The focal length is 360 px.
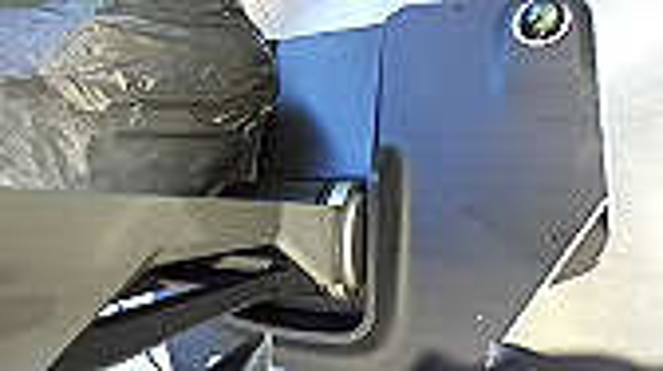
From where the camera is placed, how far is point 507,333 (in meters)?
0.345

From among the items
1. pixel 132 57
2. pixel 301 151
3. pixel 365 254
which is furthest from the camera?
pixel 301 151

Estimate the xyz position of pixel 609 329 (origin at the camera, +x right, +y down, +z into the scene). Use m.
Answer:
(0.446, 0.230, 0.567)

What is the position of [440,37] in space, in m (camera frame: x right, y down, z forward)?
(0.122, -0.164, 0.395)

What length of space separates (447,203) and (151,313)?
0.288m

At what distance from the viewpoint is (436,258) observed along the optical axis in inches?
14.45

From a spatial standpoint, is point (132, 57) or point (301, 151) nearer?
point (132, 57)

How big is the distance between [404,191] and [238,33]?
23.2cm

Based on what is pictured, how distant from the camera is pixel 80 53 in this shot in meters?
0.287

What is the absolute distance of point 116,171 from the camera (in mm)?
326

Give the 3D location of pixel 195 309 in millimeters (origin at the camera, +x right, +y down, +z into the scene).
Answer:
(-76, 71, 202)

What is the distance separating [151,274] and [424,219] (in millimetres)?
258

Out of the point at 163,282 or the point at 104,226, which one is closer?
the point at 104,226

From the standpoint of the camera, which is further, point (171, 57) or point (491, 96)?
point (491, 96)

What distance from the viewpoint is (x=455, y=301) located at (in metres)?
0.359

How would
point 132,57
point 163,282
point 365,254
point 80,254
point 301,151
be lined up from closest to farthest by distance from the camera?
point 80,254, point 163,282, point 132,57, point 365,254, point 301,151

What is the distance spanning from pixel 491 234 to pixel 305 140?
24.2cm

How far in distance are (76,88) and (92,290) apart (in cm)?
21.6

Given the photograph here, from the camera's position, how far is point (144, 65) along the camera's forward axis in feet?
0.987

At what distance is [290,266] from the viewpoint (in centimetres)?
28.4

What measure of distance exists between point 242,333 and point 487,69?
1.345 ft

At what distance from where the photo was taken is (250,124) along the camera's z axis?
40.3cm

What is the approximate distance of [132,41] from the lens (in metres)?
0.295
